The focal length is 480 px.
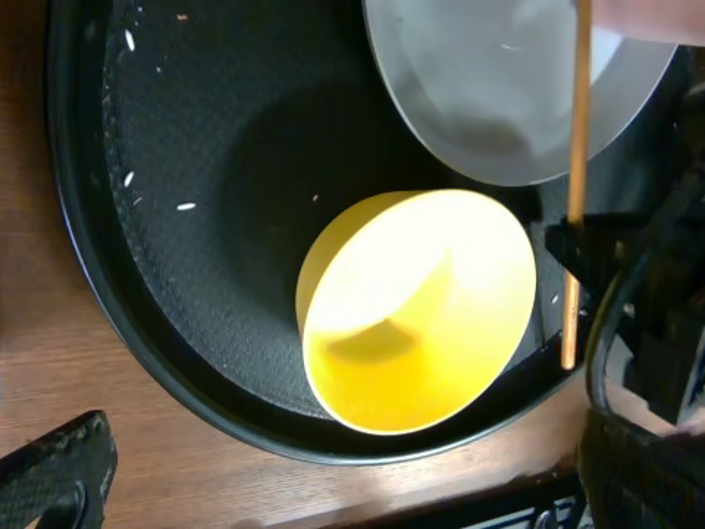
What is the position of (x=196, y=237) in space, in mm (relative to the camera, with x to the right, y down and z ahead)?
(-67, -12, 203)

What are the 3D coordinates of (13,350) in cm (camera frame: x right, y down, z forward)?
(-13.8, 3.5, 19.2)

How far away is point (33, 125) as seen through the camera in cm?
16.6

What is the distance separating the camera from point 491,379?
0.800ft

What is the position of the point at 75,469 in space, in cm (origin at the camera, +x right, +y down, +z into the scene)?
(-4.8, 3.6, 8.1)

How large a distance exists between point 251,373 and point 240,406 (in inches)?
0.65

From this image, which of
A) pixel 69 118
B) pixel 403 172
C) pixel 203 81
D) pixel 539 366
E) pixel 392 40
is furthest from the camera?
pixel 539 366

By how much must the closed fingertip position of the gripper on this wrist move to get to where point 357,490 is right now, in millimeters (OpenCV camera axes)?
(5, 113, 214)

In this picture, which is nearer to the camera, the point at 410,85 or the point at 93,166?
the point at 93,166

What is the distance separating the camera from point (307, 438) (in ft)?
0.837

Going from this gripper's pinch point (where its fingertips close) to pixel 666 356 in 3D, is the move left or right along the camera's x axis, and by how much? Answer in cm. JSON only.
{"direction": "right", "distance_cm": 12.6}

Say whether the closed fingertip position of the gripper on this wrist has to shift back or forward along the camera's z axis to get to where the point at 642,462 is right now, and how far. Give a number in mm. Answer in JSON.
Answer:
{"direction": "back", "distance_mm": 20}

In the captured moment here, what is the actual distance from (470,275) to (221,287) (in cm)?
12.5

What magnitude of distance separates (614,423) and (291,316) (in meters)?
0.172

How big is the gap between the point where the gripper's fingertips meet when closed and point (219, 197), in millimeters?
135

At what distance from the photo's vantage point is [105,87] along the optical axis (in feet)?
0.555

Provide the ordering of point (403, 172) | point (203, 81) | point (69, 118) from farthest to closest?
point (403, 172)
point (203, 81)
point (69, 118)

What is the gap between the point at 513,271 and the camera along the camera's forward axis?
9.08 inches

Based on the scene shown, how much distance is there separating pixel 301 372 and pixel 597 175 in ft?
0.694

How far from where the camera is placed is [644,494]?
7.6 cm

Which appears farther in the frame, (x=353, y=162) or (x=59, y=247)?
(x=353, y=162)

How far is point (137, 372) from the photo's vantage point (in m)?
0.217

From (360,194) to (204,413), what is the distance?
12.5cm

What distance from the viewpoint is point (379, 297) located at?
251 mm

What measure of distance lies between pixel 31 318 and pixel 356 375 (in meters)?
0.147

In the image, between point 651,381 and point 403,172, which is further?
point 403,172

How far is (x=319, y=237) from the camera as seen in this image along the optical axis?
0.224 meters
